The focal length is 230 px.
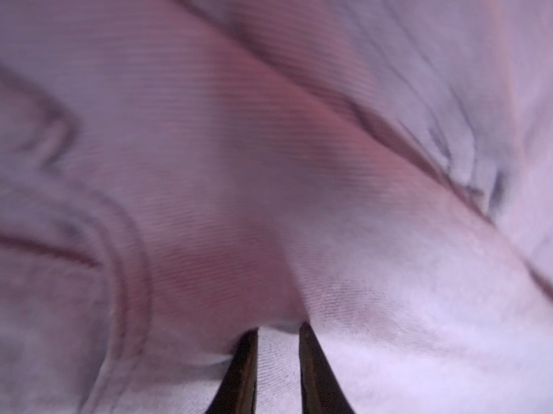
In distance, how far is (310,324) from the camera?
95 millimetres

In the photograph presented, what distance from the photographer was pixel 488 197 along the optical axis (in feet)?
0.307

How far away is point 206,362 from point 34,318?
0.051 m

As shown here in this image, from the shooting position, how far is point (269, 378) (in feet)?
0.323

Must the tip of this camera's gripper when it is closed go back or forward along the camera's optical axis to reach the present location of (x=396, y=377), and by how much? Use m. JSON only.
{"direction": "forward", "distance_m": 0.032}

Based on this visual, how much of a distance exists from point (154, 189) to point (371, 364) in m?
0.124

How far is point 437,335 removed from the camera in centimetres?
11.7

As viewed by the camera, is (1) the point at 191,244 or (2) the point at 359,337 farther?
(2) the point at 359,337

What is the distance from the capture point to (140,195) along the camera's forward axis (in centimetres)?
6.6

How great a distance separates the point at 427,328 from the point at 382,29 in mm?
121

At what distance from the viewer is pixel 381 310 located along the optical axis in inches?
4.01

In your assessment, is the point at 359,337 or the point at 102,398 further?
the point at 359,337

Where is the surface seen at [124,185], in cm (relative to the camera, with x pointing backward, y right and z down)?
(-6.4, -4.2, -0.5)

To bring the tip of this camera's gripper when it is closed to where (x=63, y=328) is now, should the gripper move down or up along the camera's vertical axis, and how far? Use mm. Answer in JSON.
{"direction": "up", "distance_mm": 18}

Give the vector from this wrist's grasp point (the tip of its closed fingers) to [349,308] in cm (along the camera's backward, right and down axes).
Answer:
(-0.3, 3.0, -1.1)

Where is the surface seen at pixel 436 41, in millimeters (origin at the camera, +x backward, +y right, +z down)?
(-66, 46, -45)

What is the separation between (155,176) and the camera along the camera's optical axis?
0.213 feet

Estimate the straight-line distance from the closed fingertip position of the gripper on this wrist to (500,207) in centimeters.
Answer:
10.6

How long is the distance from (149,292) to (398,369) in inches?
5.11

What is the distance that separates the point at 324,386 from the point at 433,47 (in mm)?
96

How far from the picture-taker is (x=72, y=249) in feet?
0.208

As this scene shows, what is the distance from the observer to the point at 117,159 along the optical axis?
0.201 ft

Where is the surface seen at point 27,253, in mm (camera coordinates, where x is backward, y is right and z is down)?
(-60, -64, 11)

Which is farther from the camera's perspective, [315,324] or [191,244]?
[315,324]

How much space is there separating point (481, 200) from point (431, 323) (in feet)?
0.194
